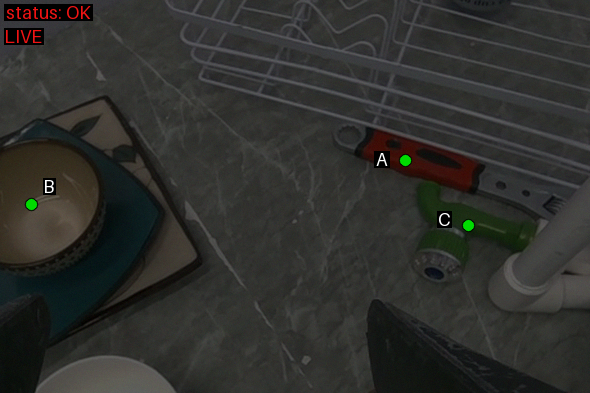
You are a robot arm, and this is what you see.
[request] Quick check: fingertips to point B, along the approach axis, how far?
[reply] 9.0 in
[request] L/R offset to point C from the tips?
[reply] Right by 7.7 in
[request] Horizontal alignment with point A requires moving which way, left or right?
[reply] Right
